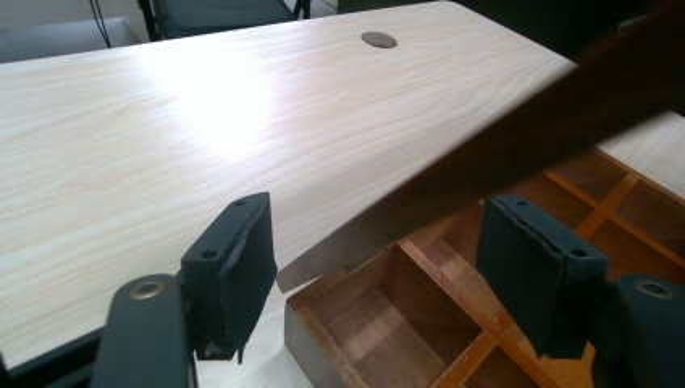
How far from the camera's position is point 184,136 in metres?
0.287

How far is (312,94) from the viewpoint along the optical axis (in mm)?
355

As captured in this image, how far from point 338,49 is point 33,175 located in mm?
328

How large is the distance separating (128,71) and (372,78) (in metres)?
0.248

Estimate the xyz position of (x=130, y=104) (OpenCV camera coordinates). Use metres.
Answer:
(-0.186, -0.079, 0.304)

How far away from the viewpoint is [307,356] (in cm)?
16.0

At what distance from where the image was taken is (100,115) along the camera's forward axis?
29.0cm

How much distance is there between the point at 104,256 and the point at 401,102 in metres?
0.292

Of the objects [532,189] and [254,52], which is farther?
[254,52]

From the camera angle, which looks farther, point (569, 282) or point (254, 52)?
point (254, 52)

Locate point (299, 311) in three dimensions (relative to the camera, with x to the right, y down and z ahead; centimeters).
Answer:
(-1.8, 4.9, 14.8)

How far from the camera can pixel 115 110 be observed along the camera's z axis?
0.296 m

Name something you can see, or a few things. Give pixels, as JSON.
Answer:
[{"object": "lid", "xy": [517, 138]}]

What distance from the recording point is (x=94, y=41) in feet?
4.495

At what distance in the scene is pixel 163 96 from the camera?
31.9 cm

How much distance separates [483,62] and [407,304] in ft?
1.285

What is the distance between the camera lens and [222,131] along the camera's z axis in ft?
0.973

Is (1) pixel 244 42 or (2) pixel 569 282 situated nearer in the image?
(2) pixel 569 282
